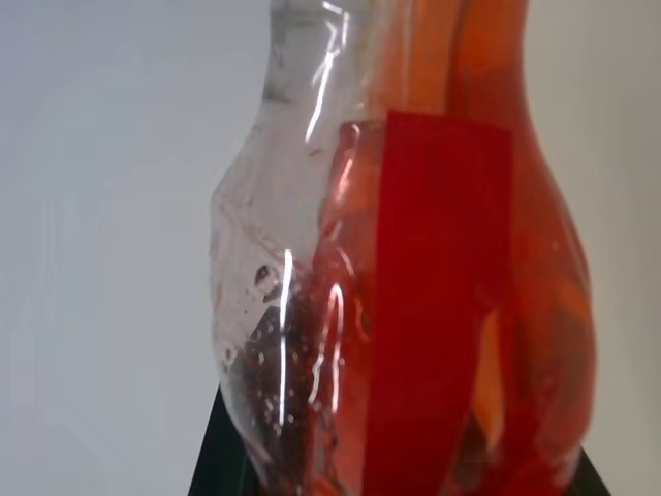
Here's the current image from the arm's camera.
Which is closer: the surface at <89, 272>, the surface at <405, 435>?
surface at <405, 435>

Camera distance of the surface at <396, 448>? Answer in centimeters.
6.1

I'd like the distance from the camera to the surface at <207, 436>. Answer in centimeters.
6.4

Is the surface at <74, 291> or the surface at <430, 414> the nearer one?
surface at <430, 414>

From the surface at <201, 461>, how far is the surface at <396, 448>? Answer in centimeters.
3.0

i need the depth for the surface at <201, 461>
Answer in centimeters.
6.3

